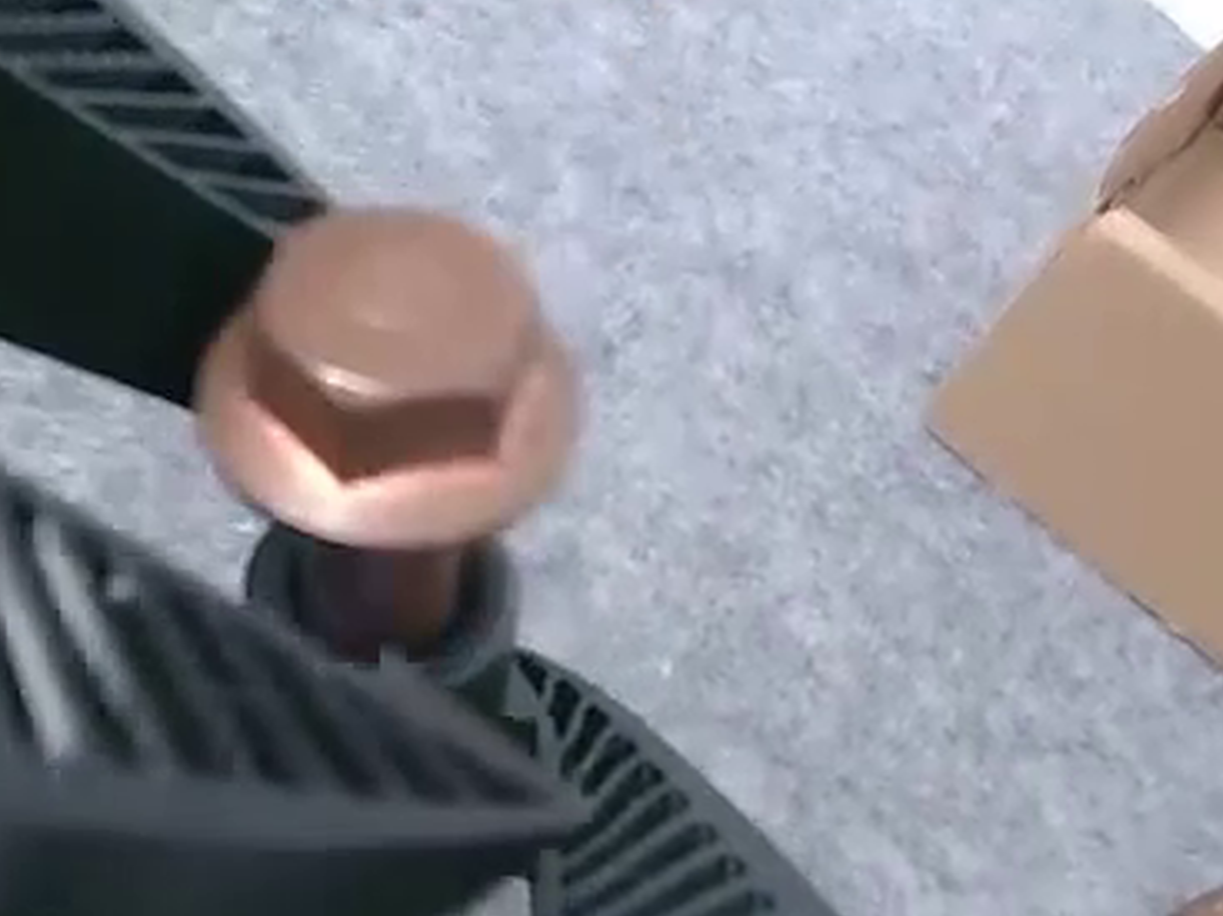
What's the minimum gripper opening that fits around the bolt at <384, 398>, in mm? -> Around 19 mm, I'd say.
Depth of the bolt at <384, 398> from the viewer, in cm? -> It's roughly 7.5 cm from the lens.
